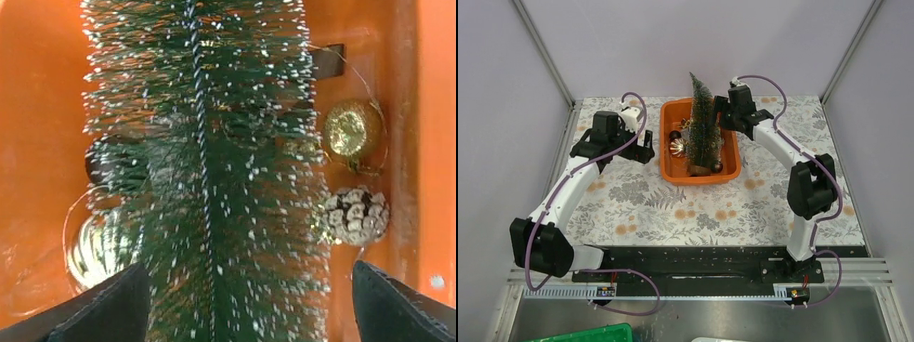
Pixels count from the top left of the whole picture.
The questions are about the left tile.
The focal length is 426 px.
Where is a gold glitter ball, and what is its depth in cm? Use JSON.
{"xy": [352, 129], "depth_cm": 25.5}
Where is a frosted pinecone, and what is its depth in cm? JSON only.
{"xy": [355, 215], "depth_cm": 25.5}
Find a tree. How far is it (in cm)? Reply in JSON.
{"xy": [206, 226], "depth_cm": 18.8}
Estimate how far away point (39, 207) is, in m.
0.305
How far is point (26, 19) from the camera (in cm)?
27.8
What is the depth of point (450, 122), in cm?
17.7
